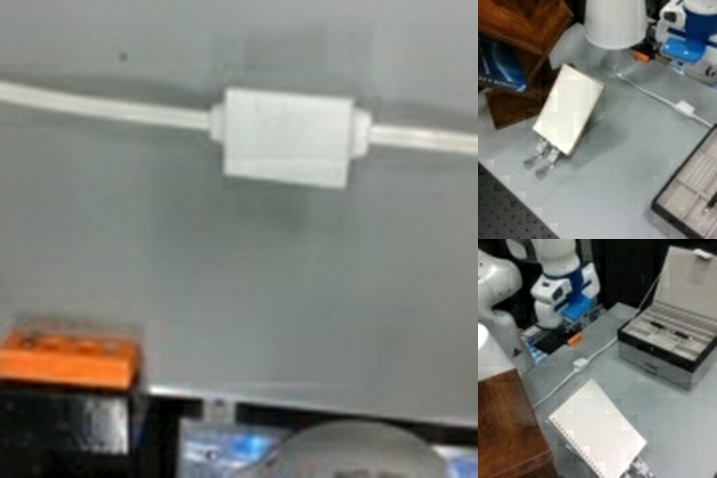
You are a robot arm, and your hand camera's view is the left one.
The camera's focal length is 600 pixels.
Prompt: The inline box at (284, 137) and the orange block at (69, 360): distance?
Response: About 13.6 cm

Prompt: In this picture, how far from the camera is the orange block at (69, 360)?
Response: About 26.1 cm

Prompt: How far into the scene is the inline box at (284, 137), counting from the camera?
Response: About 20.7 cm

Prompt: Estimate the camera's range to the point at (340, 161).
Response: About 20.9 cm

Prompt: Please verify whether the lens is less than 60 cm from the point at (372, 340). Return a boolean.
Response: True

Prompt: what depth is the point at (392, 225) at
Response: About 24.4 cm

